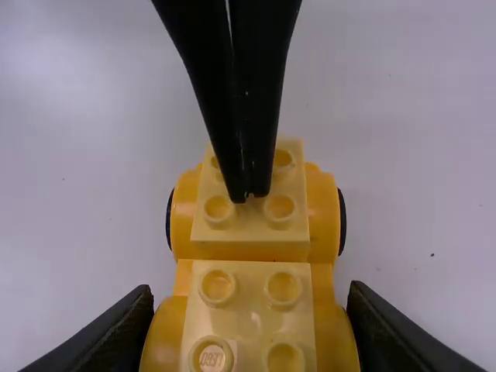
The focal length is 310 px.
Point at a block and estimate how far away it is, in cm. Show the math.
Location: (249, 322)
Opposite edges: (185, 316), (313, 316)
Size in the image = 313 − 185 = 128 px
Physical size ≈ 3.0 cm
Depth = focal length × physical size / size in the image = 310 × 3.0 / 128 = 7.3 cm
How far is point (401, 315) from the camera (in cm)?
7.0
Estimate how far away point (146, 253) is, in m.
0.12
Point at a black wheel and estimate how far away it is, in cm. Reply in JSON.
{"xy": [339, 194], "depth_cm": 10.3}
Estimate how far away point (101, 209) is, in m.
0.14
